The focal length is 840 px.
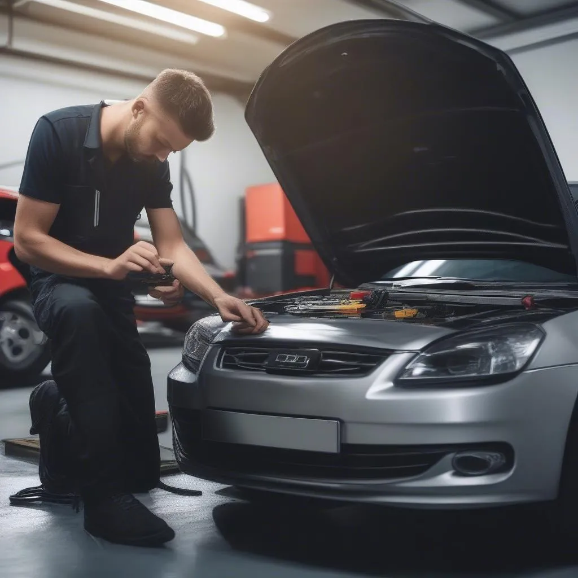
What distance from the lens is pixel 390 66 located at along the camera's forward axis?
267 cm

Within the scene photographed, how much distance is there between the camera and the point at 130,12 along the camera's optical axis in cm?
1030

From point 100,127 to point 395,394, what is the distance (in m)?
1.23

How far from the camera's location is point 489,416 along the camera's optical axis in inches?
80.0

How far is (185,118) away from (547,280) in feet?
4.31

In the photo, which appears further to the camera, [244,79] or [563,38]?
[244,79]

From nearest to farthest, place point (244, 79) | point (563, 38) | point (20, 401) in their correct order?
point (20, 401), point (563, 38), point (244, 79)

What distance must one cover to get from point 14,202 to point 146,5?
5.32m

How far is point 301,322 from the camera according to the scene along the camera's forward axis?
7.99 ft

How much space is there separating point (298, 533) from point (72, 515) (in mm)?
768

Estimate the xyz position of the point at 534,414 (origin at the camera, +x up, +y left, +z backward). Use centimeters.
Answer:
(-31, -60, -206)

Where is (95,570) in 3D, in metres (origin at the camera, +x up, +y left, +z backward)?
(-0.72, 0.49, -2.15)

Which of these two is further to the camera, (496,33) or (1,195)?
(496,33)

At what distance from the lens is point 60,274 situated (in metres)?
2.52

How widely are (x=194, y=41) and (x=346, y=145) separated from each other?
920cm

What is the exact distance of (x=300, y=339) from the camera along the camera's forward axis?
2.31 m

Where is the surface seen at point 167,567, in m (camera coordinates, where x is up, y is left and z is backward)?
(-0.72, 0.31, -2.17)

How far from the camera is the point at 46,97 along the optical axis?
11367mm

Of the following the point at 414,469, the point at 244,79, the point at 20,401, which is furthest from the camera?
the point at 244,79

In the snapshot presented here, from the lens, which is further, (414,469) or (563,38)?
(563,38)

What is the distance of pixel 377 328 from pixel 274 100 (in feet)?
3.41

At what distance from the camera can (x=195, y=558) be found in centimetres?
225

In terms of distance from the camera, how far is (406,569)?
85.3 inches
